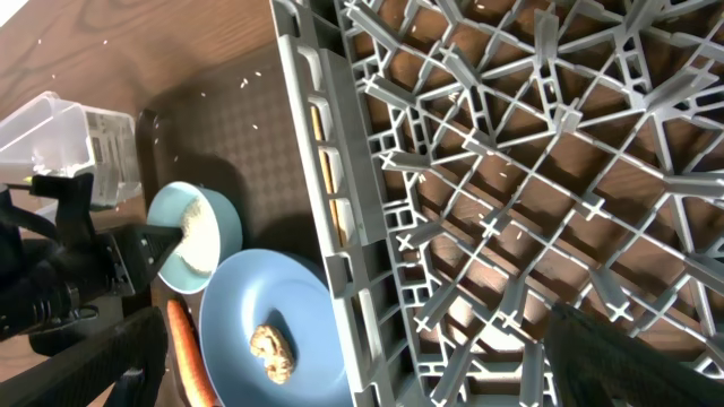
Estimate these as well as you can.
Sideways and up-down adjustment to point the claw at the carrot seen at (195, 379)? 19.8cm to the left, 30.5cm down
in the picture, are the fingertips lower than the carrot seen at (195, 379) no
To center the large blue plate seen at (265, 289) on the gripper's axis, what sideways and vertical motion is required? 10.2cm to the left, 17.9cm down
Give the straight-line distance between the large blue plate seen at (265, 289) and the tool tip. 32.1cm
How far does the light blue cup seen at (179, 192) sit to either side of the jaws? 21.0cm to the left
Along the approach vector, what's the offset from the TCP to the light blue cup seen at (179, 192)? 31.7cm
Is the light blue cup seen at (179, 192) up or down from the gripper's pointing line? down
